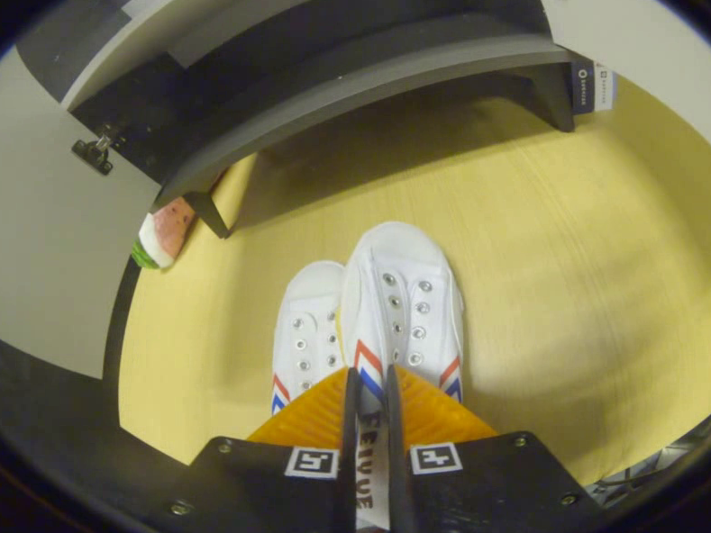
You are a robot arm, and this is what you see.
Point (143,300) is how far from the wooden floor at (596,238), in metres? approx. 0.624 metres
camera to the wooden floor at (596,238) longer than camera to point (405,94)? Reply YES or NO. NO
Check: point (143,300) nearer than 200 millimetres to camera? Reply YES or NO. NO
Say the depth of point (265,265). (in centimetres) approx. 31.5 centimetres
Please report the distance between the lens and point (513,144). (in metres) approx. 0.258 metres
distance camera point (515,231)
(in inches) approx. 8.6 inches
